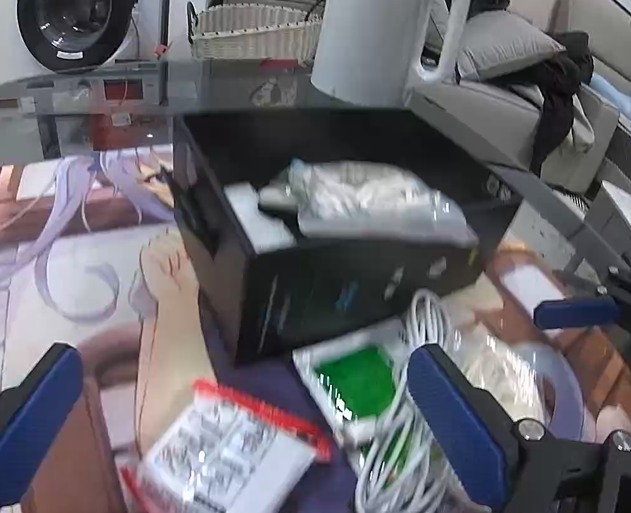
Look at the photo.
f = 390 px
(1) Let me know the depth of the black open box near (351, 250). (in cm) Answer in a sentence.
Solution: The distance from the camera to the black open box near (351, 250) is 15.2 cm.
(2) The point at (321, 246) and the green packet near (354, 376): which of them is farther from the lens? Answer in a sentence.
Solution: Depth comparison of the point at (321, 246) and the green packet near (354, 376): the farther is the green packet near (354, 376).
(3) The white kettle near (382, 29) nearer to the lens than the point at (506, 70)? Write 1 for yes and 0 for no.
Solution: 1
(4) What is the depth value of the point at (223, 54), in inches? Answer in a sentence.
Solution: The camera is separated from the point at (223, 54) by 37.8 in.
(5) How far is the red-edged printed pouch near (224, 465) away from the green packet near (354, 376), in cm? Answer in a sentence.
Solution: The red-edged printed pouch near (224, 465) and the green packet near (354, 376) are 8.0 cm apart.
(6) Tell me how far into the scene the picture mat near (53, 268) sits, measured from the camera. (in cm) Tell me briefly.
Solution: The picture mat near (53, 268) sits 18.6 cm from the camera.
